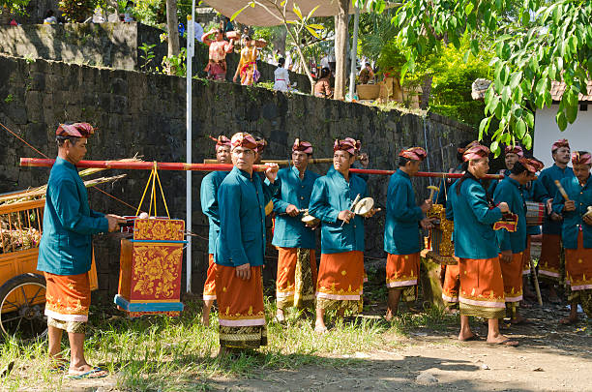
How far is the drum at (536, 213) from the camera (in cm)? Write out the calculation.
Edges: (535, 202), (535, 225)
Actual size ≈ 29.5 cm
Size in pixels = 225 − 202 = 23 px
Focal length ≈ 640 px
Distance = focal length × actual size ÷ size in pixels = 640 × 29.5 ÷ 23 = 820.9 cm
